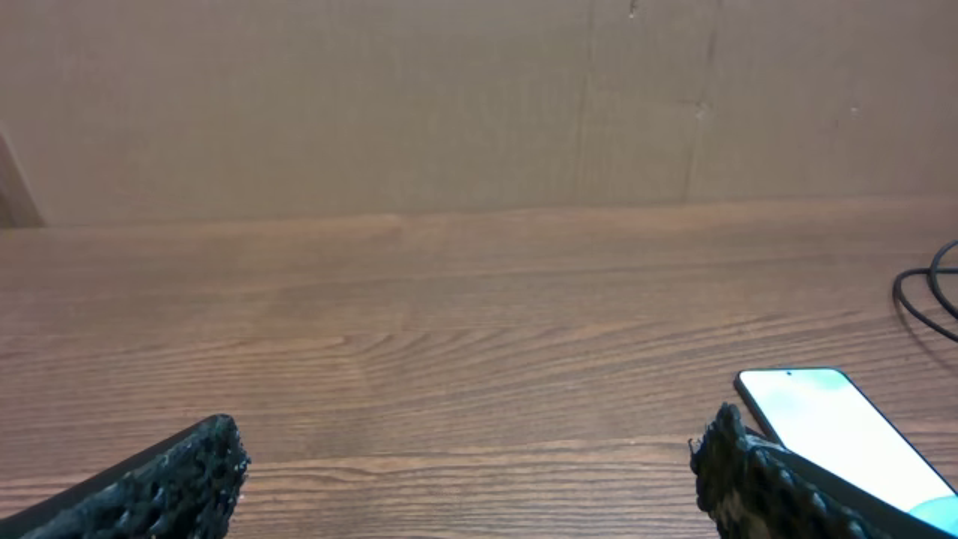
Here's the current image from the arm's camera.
<question>lateral offset of the phone seen at (816, 413) from the gripper fingers? I need it in inches. A rough figure will do. Digits only. Positive means right.</question>
<answer>+9</answer>
<question>From the fingertips, how far forward (along the gripper axis) is the phone seen at (816, 413)? I need it in inches. A rough figure will do. Digits only.</question>
<answer>7</answer>
